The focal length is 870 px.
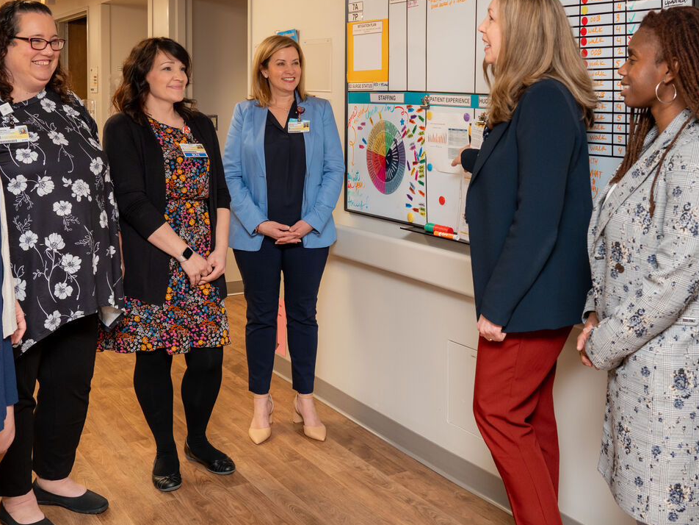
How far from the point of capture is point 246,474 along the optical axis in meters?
3.43

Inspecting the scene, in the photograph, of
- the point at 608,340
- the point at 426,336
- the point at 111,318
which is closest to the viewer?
the point at 608,340

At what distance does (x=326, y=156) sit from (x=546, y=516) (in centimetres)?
190

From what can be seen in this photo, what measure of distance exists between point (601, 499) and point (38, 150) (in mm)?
1987

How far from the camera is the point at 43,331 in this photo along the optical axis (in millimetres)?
2619

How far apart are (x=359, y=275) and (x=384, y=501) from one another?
1.17 meters

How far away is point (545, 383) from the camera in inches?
97.2

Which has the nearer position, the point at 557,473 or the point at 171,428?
the point at 557,473

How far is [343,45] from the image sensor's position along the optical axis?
3961 mm

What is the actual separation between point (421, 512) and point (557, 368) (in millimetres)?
744

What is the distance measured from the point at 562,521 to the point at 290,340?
1574 mm

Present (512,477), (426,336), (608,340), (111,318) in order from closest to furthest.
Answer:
(608,340) < (512,477) < (111,318) < (426,336)

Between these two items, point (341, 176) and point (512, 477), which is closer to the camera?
point (512, 477)

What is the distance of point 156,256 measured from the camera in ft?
10.1

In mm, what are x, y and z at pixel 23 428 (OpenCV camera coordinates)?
(-1024, 523, 2776)

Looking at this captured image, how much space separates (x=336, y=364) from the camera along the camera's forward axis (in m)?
4.23

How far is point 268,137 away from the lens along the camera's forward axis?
3619 millimetres

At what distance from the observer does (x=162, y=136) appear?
3.14m

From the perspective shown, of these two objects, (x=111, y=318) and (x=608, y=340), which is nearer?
(x=608, y=340)

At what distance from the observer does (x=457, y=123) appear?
3.16 meters

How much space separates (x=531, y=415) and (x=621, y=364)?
0.61 m

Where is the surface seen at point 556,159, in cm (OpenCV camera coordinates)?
(51, -26, 216)

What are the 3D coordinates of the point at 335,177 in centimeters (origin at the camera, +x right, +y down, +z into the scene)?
(-6, -36, 371)
